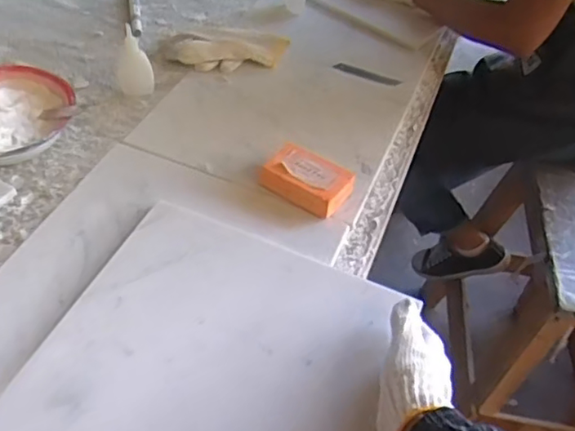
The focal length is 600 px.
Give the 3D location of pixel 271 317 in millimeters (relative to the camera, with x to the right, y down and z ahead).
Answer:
(-15, 97, 574)

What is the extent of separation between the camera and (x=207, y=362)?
53.1cm

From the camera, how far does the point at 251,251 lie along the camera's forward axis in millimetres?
625

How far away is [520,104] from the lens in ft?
3.333

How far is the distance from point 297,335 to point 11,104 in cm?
44.9

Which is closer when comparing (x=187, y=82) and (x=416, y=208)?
(x=187, y=82)

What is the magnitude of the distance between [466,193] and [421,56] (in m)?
1.042

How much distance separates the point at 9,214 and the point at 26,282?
0.101 metres

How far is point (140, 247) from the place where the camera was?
0.616m

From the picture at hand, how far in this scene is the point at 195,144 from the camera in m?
0.735

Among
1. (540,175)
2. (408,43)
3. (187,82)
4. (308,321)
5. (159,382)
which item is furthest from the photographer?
(540,175)

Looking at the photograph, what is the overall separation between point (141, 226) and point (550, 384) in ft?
4.219

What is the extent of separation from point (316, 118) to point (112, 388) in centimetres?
43.4

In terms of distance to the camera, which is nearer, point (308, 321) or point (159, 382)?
point (159, 382)

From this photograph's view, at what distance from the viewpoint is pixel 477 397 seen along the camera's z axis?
1.102 metres

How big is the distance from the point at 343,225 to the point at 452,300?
0.797 m

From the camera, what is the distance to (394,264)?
1671 millimetres

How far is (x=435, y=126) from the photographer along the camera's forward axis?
115.4cm

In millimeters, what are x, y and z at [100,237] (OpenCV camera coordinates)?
(-199, 23, 635)

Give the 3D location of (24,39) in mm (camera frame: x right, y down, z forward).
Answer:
(-377, -252, 859)

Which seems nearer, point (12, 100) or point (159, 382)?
point (159, 382)

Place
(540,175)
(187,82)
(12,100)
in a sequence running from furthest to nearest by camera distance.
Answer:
(540,175) → (187,82) → (12,100)

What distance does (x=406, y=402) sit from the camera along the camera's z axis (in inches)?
18.52
